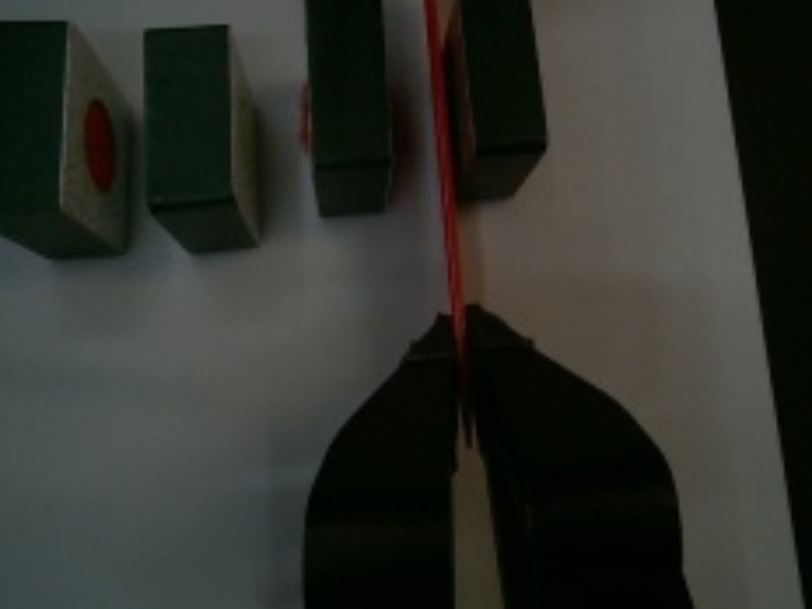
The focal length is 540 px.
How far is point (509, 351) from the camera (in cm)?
11.2
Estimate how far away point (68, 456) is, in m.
0.141
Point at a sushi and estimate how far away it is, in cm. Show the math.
Position in the image: (348, 106)
Edges: (309, 107), (389, 104)
Span in pixels = √((389 − 309)² + (107 − 104)²) = 80 px
Real span ≈ 1.9 cm
Depth = focal length × real span / span in pixels = 540 × 1.9 / 80 = 12.8 cm
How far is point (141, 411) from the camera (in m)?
0.145
